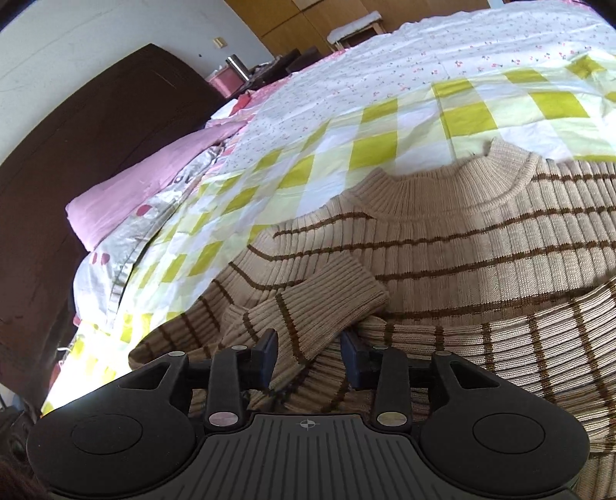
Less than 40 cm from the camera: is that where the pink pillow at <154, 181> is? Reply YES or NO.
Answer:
NO
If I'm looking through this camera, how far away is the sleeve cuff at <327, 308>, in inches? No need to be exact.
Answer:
The depth is 6 in.
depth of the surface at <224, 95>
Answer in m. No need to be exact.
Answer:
1.29 m.
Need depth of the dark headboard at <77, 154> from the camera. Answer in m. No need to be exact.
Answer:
0.74 m or so.
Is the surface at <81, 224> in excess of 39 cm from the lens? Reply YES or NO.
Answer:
YES
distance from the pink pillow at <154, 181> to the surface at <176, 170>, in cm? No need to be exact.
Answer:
I get 8 cm.
